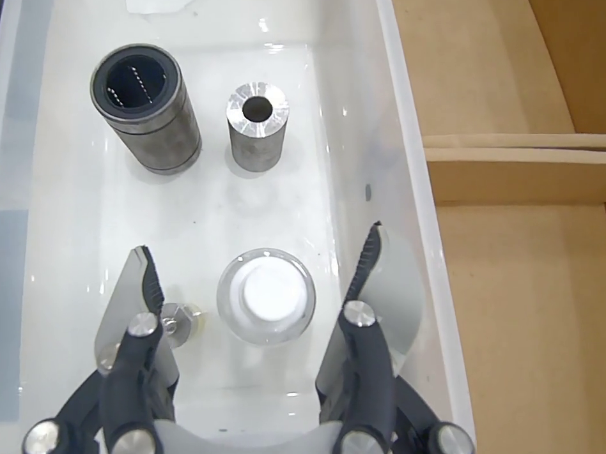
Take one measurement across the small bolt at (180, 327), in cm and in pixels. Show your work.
True size ≈ 2.3 cm
Opposite edges: (180, 304), (180, 346)
Apparent size = 346 − 304 = 42 px
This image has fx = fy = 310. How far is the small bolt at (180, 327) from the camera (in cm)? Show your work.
Depth = focal length × true size ÷ apparent size = 310 × 2.3 ÷ 42 = 17.0 cm
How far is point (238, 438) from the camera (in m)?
0.199
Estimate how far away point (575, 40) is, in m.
0.228
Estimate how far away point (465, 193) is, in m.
0.205
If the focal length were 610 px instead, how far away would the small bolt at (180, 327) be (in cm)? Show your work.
Depth = focal length × true size ÷ apparent size = 610 × 2.3 ÷ 42 = 33.4 cm
